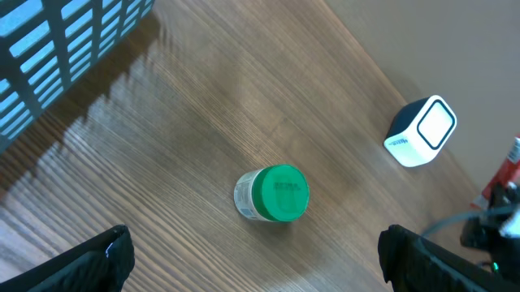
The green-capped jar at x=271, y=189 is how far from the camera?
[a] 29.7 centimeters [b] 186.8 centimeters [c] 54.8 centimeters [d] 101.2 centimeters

[a] 29.7 centimeters

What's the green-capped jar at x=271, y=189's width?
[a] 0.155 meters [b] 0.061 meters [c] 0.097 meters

[b] 0.061 meters

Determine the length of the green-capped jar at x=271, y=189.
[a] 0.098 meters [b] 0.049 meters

[a] 0.098 meters

